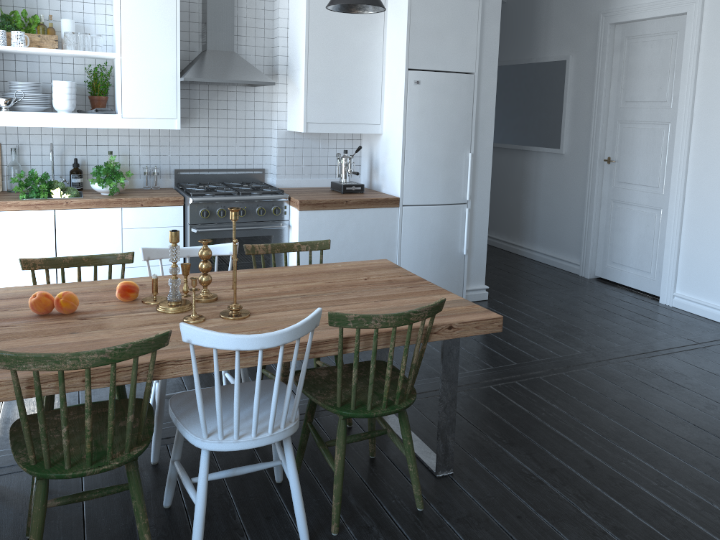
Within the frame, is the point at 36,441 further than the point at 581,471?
No

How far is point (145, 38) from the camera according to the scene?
406cm

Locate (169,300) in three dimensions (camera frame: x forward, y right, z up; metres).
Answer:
(2.46, -0.73, -0.11)

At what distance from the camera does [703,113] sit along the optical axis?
4774 millimetres

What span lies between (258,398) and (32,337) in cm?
79

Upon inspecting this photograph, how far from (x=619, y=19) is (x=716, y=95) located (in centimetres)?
119

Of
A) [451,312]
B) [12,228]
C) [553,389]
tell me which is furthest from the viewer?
[12,228]

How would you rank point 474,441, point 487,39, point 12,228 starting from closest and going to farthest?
point 474,441, point 12,228, point 487,39

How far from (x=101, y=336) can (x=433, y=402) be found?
1822 millimetres

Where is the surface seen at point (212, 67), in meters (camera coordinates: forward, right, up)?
(4.26, -1.03, 1.40)

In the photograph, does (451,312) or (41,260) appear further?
(41,260)

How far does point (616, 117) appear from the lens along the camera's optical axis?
5.61m

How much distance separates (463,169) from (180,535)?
3294mm

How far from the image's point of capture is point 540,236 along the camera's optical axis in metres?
6.62

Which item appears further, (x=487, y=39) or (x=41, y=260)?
(x=487, y=39)

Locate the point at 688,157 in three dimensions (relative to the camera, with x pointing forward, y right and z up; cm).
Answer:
(493, 260, 89)

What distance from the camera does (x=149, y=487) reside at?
8.55ft

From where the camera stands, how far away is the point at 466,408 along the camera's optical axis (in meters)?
3.35

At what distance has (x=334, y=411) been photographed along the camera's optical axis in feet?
7.62

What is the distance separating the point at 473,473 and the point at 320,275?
1.09 m

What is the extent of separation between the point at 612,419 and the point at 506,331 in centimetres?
129

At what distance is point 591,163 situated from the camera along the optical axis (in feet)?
19.1

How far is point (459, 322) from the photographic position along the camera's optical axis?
2.42m
